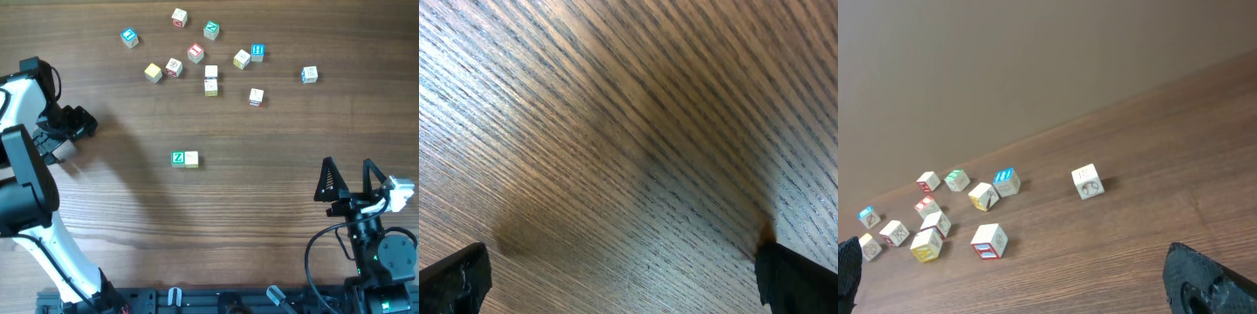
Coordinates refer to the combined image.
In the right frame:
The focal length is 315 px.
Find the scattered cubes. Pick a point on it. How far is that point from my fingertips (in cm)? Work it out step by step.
Where the fingertips would meet: pixel (1012, 257), depth ≈ 9.5 cm
Scattered cubes: pixel (988, 240), depth ≈ 36.6 cm
Forward = object depth - fingertip depth = 36.6 - 9.5 = 27.1 cm
Right of the fingertips ≈ -2.8 cm
Down from the fingertips ≈ 8.0 cm
Total distance = √(forward² + right² + down²) = √(27.1² + (-2.8)² + 8.0²) = 28.4 cm
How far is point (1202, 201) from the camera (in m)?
0.311
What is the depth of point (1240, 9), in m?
0.510
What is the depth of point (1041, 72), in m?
0.589
